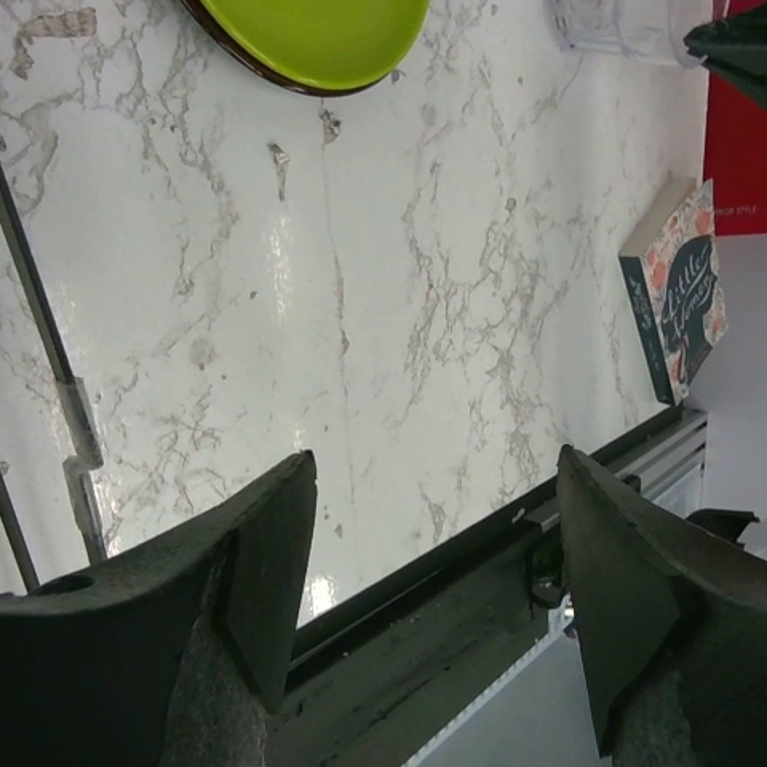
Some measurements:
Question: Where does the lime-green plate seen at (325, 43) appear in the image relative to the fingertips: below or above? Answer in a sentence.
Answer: In the image, the lime-green plate seen at (325, 43) is above the fingertips.

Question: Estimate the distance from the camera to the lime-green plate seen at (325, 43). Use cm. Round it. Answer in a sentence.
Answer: I'd say 29 centimetres.

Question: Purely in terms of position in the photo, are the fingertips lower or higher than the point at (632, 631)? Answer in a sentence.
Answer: The fingertips are higher in the photo.

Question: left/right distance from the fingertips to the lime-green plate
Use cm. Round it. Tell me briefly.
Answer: Close to 5 centimetres left.

